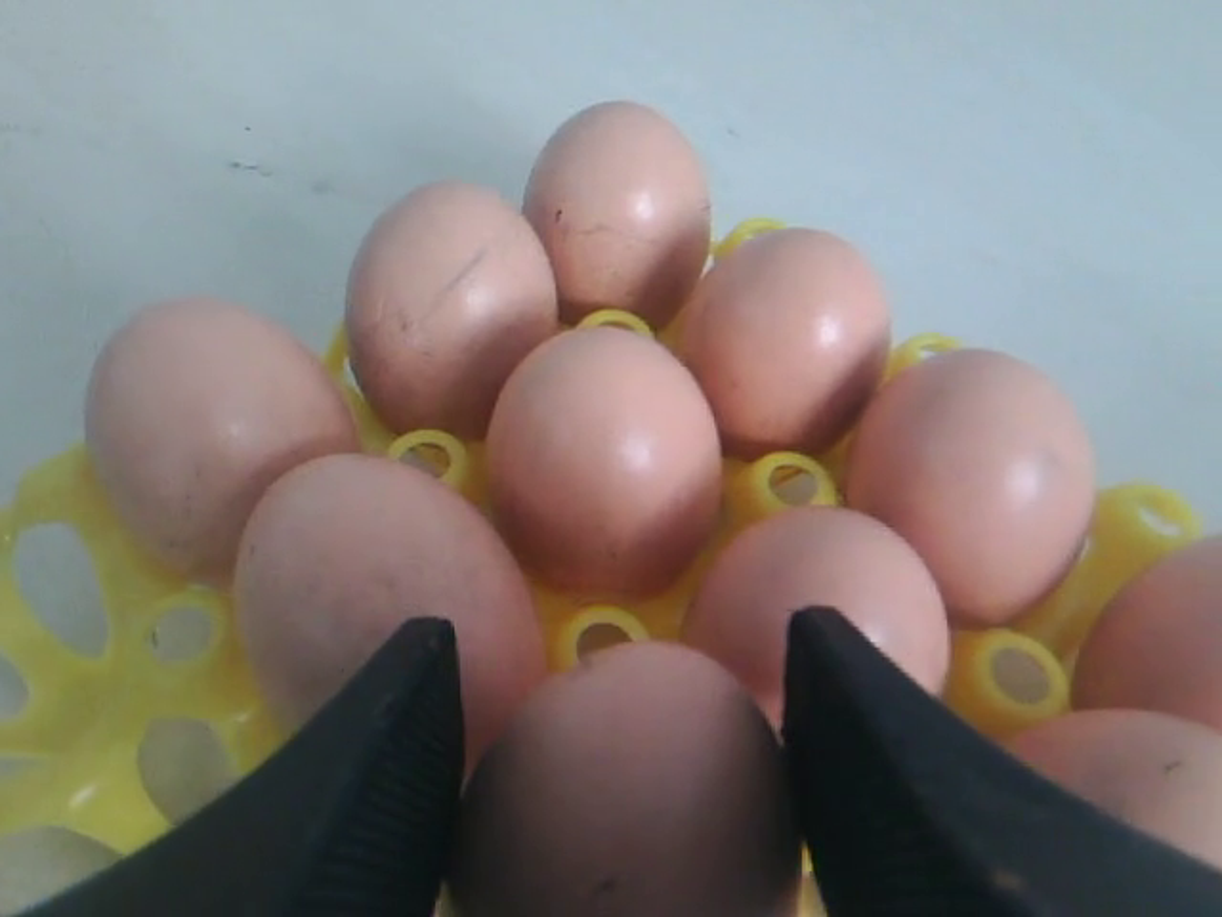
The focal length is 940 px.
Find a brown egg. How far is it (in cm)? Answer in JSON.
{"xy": [205, 402], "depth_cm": 15.1}
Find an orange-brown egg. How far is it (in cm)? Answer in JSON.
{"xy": [604, 463], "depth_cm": 15.1}
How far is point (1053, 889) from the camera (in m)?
0.062
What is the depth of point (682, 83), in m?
0.318
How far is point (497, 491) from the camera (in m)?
0.161
